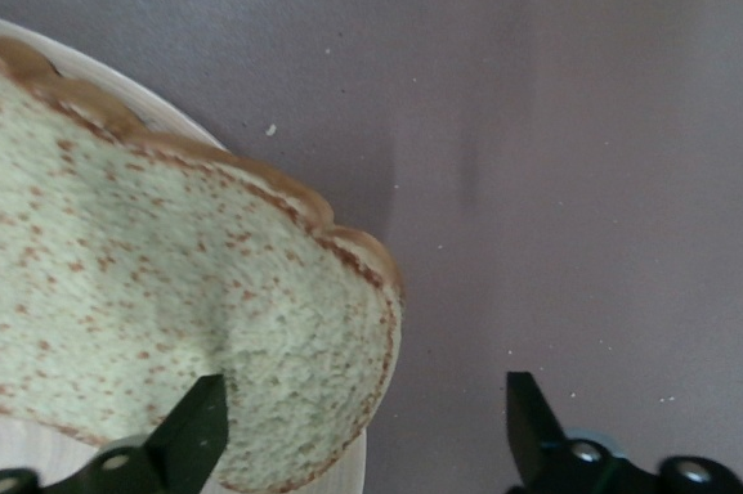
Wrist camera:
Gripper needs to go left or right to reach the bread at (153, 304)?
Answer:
left
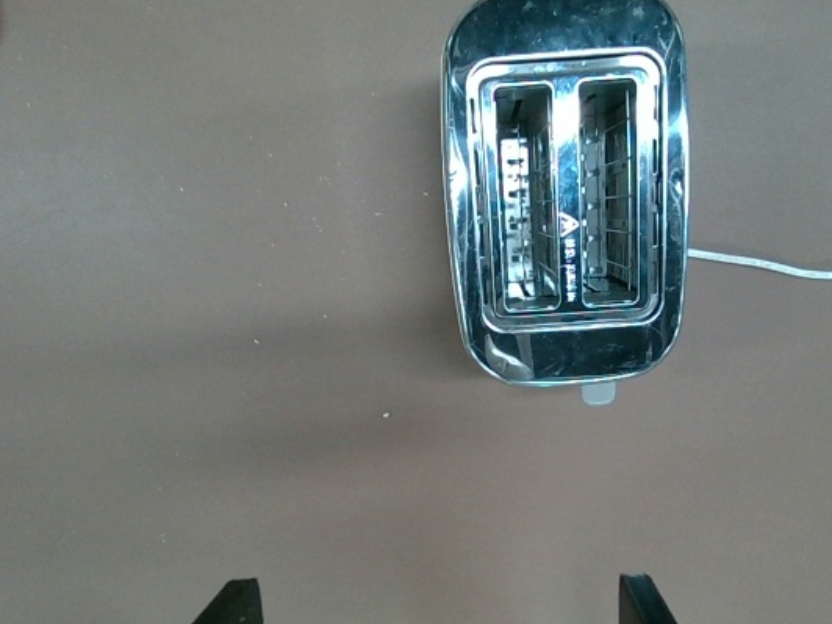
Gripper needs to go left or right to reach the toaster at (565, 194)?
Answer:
right
